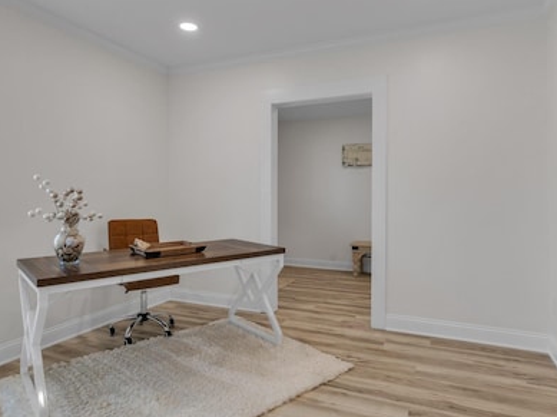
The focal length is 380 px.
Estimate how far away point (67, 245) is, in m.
2.09
